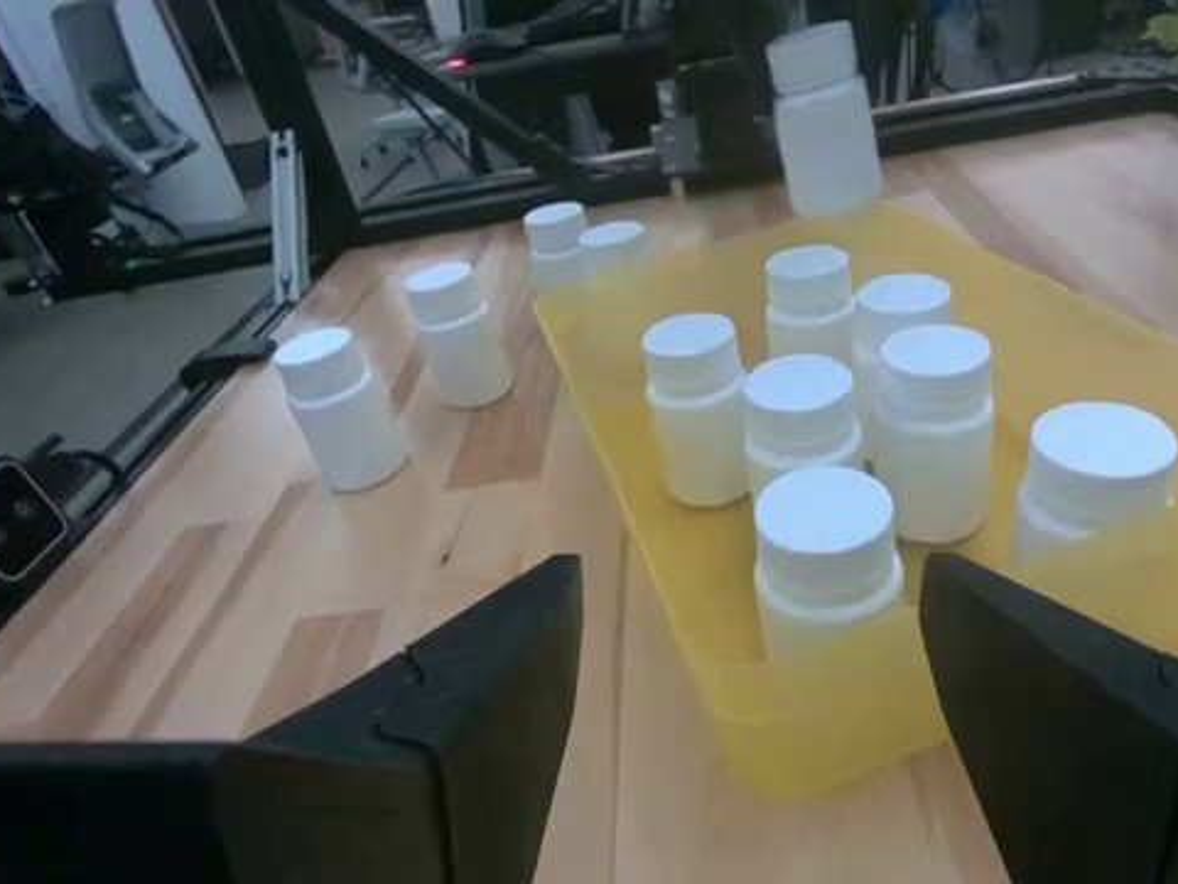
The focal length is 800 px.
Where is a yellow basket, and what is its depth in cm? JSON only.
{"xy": [825, 715], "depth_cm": 19.6}
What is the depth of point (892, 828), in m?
0.209
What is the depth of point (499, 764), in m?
0.071
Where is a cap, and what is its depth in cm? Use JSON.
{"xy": [688, 342], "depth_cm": 29.8}
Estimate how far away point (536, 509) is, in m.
0.349
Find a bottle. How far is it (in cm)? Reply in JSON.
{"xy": [933, 389], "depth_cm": 25.4}
